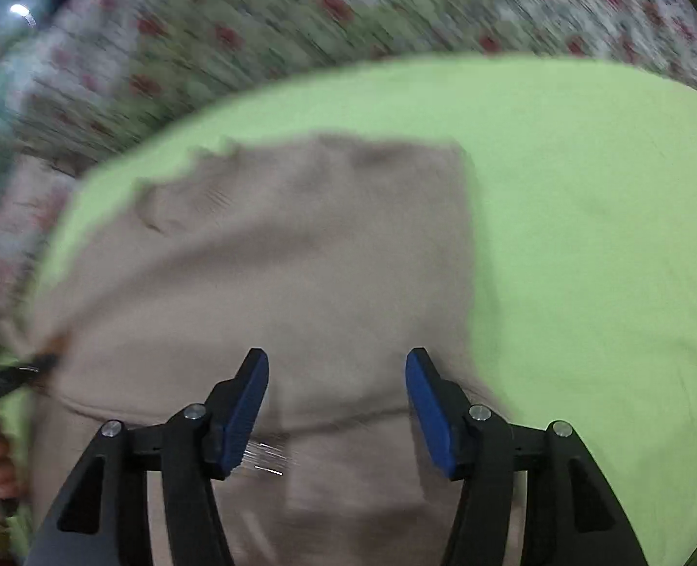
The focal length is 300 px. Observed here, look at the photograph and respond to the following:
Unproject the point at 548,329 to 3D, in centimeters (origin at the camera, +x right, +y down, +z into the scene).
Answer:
(10.1, 2.4, 12.4)

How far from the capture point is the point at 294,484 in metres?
0.118

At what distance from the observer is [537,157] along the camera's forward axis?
0.583ft

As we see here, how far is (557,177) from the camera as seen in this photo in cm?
16.5

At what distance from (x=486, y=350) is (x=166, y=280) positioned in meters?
0.227

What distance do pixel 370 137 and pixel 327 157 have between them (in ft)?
0.164

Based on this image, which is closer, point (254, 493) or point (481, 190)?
point (254, 493)

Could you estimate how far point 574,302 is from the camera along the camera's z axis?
0.125 m

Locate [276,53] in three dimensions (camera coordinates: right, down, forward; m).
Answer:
(-0.089, -0.293, 0.290)

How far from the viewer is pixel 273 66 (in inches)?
12.07

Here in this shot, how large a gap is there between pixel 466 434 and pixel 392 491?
0.062 meters

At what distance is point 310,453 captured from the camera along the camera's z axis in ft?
0.412

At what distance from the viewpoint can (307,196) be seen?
0.210 meters

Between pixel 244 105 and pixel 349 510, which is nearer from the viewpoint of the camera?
pixel 349 510

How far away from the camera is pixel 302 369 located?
0.147 m

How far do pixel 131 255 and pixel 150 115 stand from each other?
0.869ft

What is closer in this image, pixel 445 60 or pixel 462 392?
pixel 462 392
